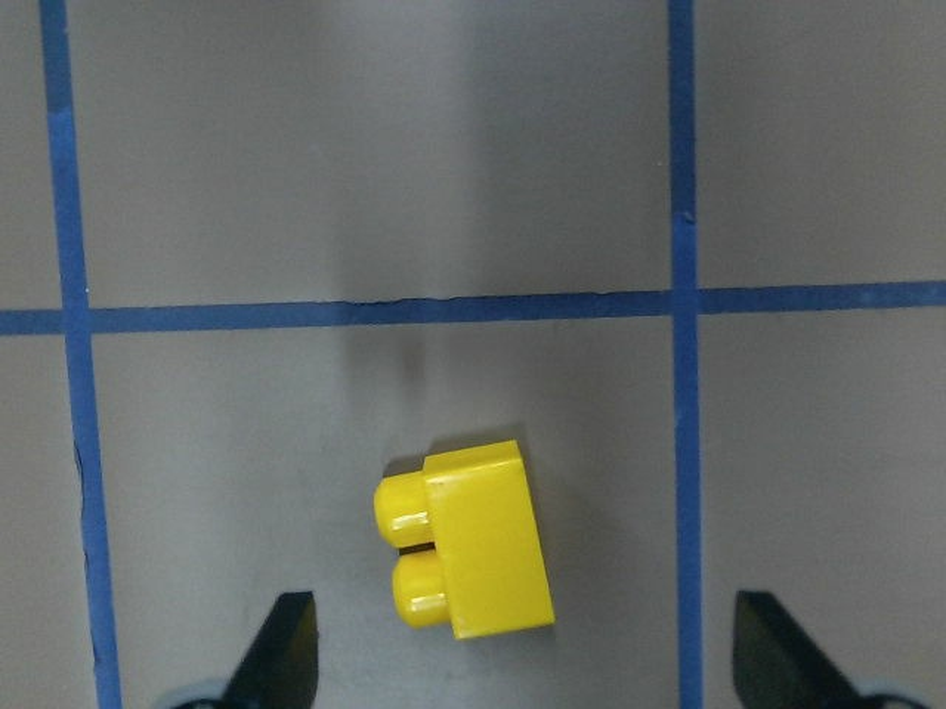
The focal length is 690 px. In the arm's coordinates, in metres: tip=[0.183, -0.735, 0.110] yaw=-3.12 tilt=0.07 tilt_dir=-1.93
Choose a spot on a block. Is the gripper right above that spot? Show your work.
Block: at (470, 539)
Where the gripper would land: (507, 508)
Offset right in the image ≈ -0.013 m
Offset up in the image ≈ -0.011 m
Image right, in the arm's axes = (cos(yaw), sin(yaw)) = (cos(-3.12), sin(-3.12)) = (-1.000, -0.022)
Image up, in the arm's axes = (-sin(yaw), cos(yaw)) = (0.022, -1.000)
Move = offset right · image right + offset up · image up = -0.013 · (-1.000, -0.022) + (-0.011) · (0.022, -1.000) = (0.013, 0.011) m
Goal = tip + move = (0.183, -0.735) + (0.013, 0.011) = (0.196, -0.724) m
Distance to move = √(0.013² + 0.011²) = 0.017 m
Lined up (within 0.02 m)? 0.017 < 0.02, so yes
